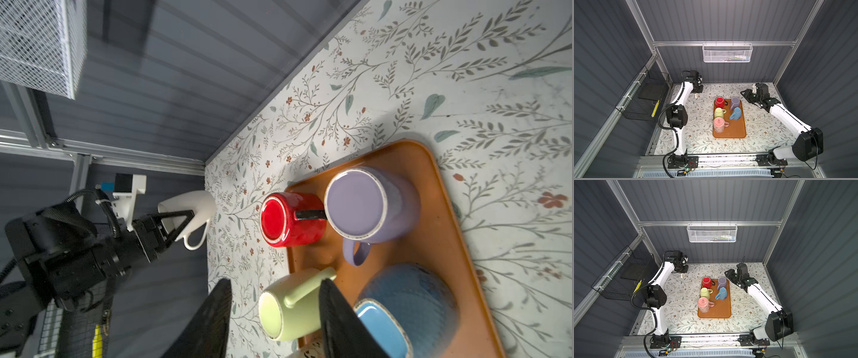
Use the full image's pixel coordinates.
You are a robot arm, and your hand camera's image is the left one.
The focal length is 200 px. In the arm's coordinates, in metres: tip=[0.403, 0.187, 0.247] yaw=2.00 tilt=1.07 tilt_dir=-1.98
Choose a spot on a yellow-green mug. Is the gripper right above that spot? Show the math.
Yellow-green mug: at (290, 309)
Going straight down, the gripper lands at: (422, 250)
Offset right in the picture ~ -0.137 m
Offset up in the picture ~ -0.074 m
Picture right, in the arm's axes = (cos(yaw), sin(yaw)) = (cos(2.00), sin(2.00)) = (-0.416, 0.909)
Picture up, in the arm's axes = (-sin(yaw), cos(yaw)) = (-0.909, -0.416)
Move = offset right * picture right + offset up * picture up = -0.137 * (-0.416, 0.909) + (-0.074) * (-0.909, -0.416) = (0.124, -0.094) m
Goal = tip + move = (0.403, 0.187) + (0.124, -0.094) = (0.527, 0.093) m
Distance to move = sqrt(0.124**2 + (-0.094)**2) = 0.156 m
Lined up (within 0.02 m)? 0.156 >= 0.02, so no
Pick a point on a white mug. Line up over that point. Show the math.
White mug: at (193, 206)
Going straight down, the gripper lands at: (422, 250)
Offset right in the picture ~ -0.360 m
Offset up in the picture ~ 0.068 m
Picture right, in the arm's axes = (cos(yaw), sin(yaw)) = (cos(2.00), sin(2.00)) = (-0.416, 0.909)
Picture up, in the arm's axes = (-sin(yaw), cos(yaw)) = (-0.909, -0.416)
Move = offset right * picture right + offset up * picture up = -0.360 * (-0.416, 0.909) + 0.068 * (-0.909, -0.416) = (0.088, -0.356) m
Goal = tip + move = (0.403, 0.187) + (0.088, -0.356) = (0.491, -0.169) m
Distance to move = sqrt(0.088**2 + (-0.356)**2) = 0.367 m
Lined up before moving (within 0.02 m)? 0.367 >= 0.02, so no
